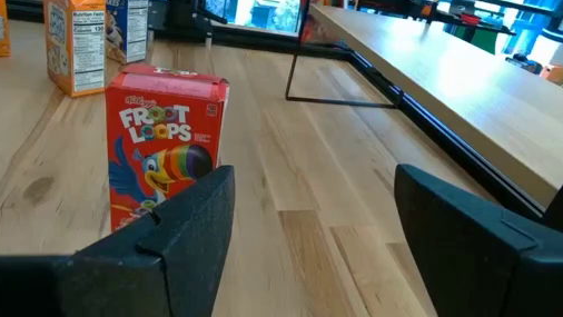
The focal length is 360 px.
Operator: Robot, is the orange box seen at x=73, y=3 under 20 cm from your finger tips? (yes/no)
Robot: No
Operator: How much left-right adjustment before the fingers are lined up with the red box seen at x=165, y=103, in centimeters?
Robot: 8.7 cm to the left to line up with the red box seen at x=165, y=103.
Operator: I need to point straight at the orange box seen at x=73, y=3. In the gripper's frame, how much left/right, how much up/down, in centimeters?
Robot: The sideways and vertical offset from the gripper's axis to the orange box seen at x=73, y=3 is 23.7 cm to the left and 3.4 cm up.
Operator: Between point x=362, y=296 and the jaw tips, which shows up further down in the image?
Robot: In the image, point x=362, y=296 appears further down.
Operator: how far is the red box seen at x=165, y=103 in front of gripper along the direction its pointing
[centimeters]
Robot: Around 12.0 cm to go.
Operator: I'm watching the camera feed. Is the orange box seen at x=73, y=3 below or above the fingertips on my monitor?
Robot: The orange box seen at x=73, y=3 appears above the fingertips in the picture.
